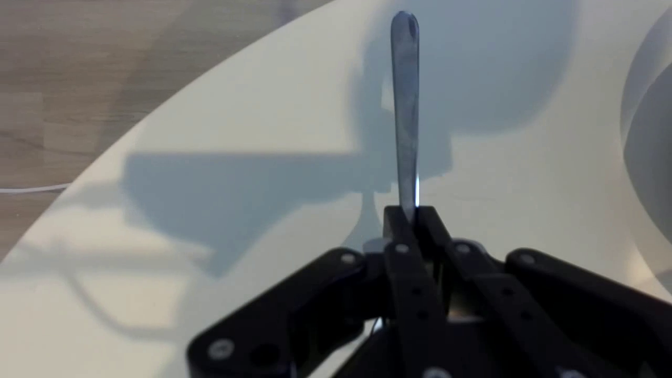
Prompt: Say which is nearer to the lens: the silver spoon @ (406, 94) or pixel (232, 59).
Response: the silver spoon @ (406, 94)

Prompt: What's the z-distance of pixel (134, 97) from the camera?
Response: 95.0cm

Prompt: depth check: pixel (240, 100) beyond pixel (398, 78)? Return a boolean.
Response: true

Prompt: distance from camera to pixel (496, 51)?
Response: 21.9cm

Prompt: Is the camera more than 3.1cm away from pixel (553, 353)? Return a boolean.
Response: true

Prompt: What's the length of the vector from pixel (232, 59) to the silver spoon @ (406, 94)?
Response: 10.5cm

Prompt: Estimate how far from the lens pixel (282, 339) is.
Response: 8.9cm

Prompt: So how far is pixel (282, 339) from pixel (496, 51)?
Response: 20.1cm

